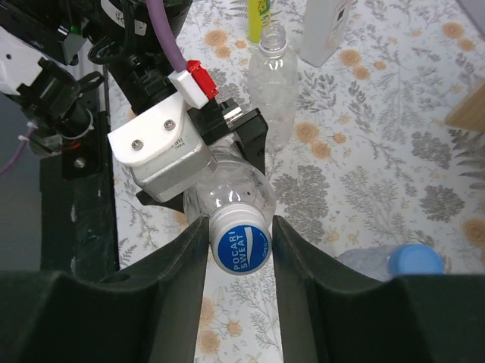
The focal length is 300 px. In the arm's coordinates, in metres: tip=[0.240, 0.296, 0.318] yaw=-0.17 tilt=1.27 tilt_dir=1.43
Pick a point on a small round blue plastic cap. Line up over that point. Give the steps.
Small round blue plastic cap: pixel (239, 243)
Going straight down, the gripper lands at: (240, 223)
Gap right in the image ≈ 0.001 m
Gap up in the image ≈ -0.012 m
Image right, in the arm's axes = (cos(yaw), sin(yaw)) = (cos(-0.17), sin(-0.17)) = (0.986, -0.169)
Image up, in the arm's axes = (-sin(yaw), cos(yaw)) = (0.169, 0.986)
Move = gap right × image right + gap up × image up = 0.001 × (0.986, -0.169) + (-0.012) × (0.169, 0.986) = (-0.001, -0.012) m
Goal = tip + move = (0.240, 0.296) + (-0.001, -0.012) = (0.239, 0.284) m
Distance to move = √((-0.001)² + (-0.012)²) = 0.012 m
Lined up before the move (within 0.02 m)? 0.012 < 0.02, so yes
